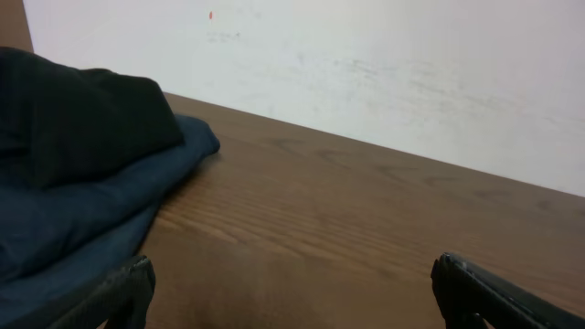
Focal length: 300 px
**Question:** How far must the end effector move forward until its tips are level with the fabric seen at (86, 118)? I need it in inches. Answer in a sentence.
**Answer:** Along the gripper's pointing direction, the fabric seen at (86, 118) lies ahead of the fingertips by 7.1 inches.

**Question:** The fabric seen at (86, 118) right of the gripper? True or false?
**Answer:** False.

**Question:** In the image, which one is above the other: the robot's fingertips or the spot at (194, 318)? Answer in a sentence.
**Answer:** In the image, the robot's fingertips are above the spot at (194, 318).

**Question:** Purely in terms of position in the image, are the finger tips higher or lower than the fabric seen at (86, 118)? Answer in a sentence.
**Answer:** In the image, the finger tips appear lower than the fabric seen at (86, 118).

